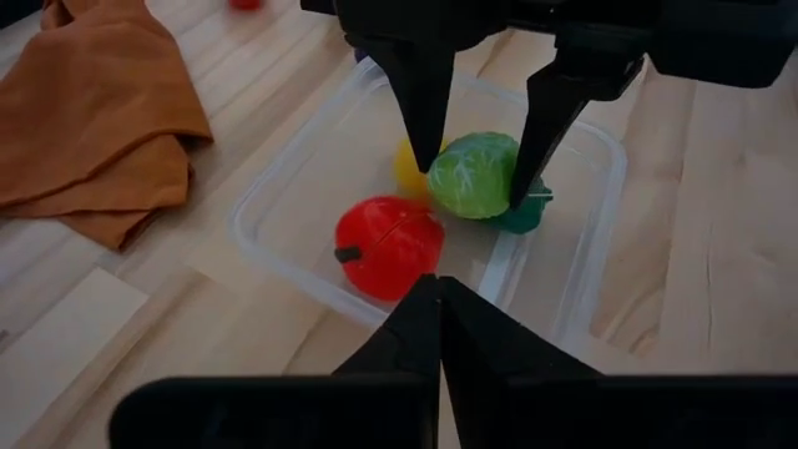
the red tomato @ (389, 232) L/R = left
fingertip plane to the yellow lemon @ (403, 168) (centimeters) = 16.5
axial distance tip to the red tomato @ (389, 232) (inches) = 3.9
